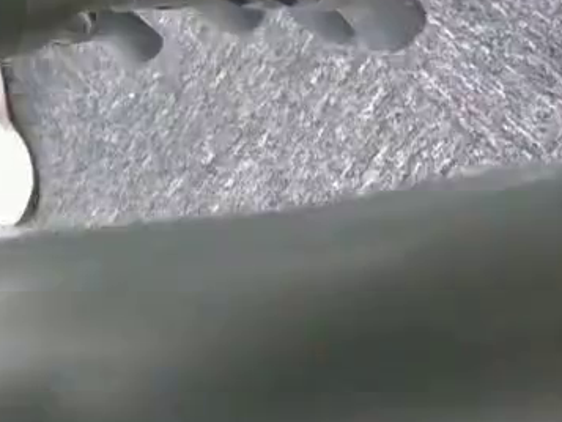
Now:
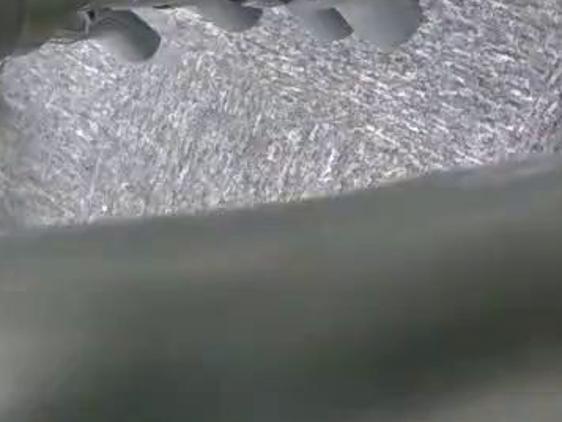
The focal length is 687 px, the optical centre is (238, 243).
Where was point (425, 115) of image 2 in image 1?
[484, 74]
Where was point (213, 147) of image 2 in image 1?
[257, 56]
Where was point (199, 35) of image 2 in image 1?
out of view
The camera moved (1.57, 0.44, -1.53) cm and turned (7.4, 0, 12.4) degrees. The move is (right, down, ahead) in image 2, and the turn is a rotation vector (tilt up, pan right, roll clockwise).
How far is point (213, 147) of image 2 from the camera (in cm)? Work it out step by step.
In image 1: (257, 56)
Lens distortion: small
Without the rotation = (257, 56) rotated by (-7.4, 0, -12.4) degrees = (226, 148)
Shift in x = 226 - 213 = 13 px
Pixels from centre = 226 - 238 = -12 px
Depth = (focal length * move right - pixels from centre * move ahead) / shift = (687 * 1.57 - (-12) * (-1.53)) / 13 = (1078.59 - 18.36) / 13 = 1060.23 / 13 = 81.6 cm
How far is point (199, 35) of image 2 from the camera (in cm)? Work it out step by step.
In image 1: out of view, so can't triangulate
Depth ≈ 84.1 cm
